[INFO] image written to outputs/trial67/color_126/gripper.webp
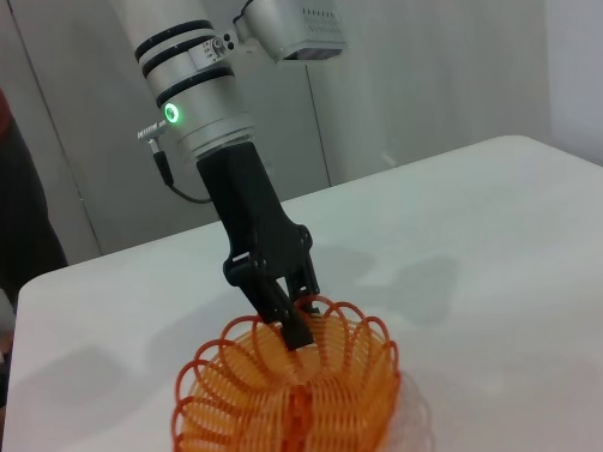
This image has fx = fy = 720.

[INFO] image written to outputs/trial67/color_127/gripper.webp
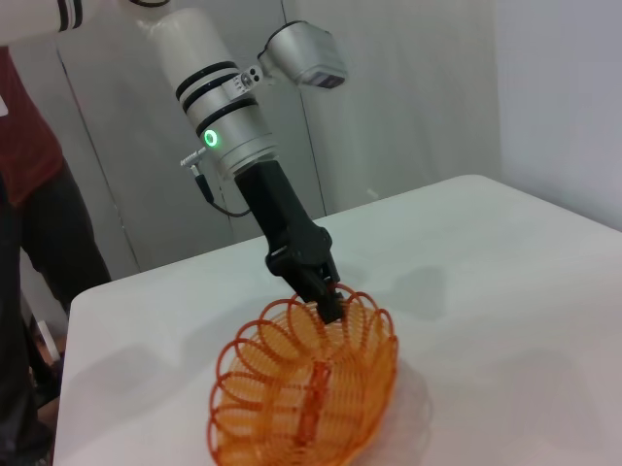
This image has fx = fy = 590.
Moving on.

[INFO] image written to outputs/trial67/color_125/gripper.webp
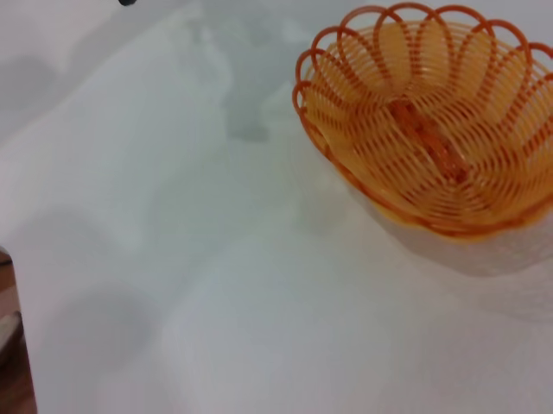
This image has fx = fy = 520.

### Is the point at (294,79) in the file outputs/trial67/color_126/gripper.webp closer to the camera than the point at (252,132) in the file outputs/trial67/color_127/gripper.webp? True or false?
false

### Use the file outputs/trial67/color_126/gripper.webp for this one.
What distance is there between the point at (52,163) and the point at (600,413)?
179.1cm

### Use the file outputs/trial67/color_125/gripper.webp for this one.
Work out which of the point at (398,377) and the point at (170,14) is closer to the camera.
the point at (398,377)

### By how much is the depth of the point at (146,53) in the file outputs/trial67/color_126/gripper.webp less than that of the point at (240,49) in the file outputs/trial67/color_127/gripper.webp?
140.2cm

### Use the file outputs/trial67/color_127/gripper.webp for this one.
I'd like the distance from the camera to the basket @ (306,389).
47.8cm

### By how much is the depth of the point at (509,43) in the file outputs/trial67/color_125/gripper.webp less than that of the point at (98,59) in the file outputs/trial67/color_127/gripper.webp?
139.5cm

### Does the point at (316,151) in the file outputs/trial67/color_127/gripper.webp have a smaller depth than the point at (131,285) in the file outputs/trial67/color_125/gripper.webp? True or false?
false

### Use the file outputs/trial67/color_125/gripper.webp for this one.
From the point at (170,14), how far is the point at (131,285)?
31.6cm

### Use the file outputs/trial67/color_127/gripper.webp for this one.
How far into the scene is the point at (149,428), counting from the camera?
50.3cm

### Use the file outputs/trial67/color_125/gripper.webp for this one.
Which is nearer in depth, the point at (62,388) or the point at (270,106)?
the point at (62,388)

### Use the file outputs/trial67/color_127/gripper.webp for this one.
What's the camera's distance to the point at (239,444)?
44.2cm

